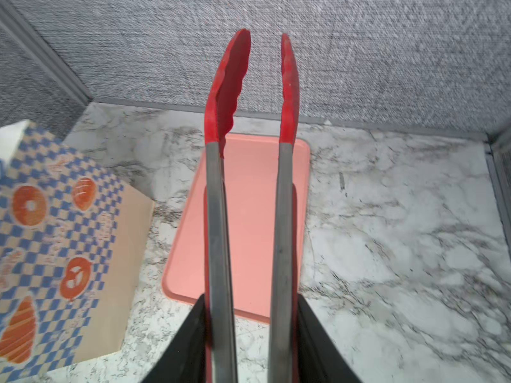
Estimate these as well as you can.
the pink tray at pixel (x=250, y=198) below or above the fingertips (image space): above
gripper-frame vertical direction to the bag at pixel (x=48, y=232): down
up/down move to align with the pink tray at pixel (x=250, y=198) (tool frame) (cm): down 16
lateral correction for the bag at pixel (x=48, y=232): left
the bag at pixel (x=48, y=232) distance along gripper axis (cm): 17
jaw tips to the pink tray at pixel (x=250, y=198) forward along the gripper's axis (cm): 36
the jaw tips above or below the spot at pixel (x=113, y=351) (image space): above
